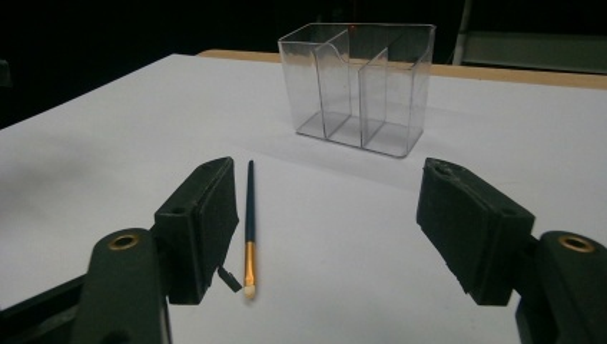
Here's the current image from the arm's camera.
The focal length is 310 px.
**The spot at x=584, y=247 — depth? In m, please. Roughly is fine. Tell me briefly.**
Looks like 0.06 m.

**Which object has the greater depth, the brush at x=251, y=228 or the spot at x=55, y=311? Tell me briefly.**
Farther: the brush at x=251, y=228

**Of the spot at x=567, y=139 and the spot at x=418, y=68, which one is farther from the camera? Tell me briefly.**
The farther one is the spot at x=567, y=139.

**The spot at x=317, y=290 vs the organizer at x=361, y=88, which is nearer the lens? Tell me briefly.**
That's the spot at x=317, y=290.

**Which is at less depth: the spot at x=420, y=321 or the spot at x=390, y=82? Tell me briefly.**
The closer one is the spot at x=420, y=321.

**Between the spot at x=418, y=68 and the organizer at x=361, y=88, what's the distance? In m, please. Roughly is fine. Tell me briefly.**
Close to 0.05 m.

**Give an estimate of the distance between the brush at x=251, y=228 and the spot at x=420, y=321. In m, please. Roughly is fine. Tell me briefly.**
Close to 0.13 m.

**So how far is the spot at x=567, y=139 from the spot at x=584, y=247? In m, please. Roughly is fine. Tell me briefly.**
That's roughly 0.29 m.

